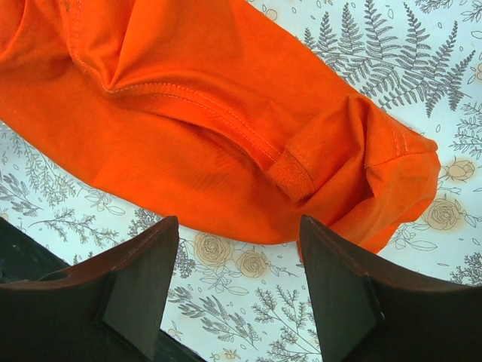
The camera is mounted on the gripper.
Q: How far are the fingers' ends from the orange cloth at column 188, row 108?
A: 0.126 m
Q: How far must I push the gripper forward so the fingertips line up with the floral cloth at column 410, row 54?
A: 0.161 m
Q: In this picture, the floral cloth at column 410, row 54 is left of the gripper or right?
A: Right
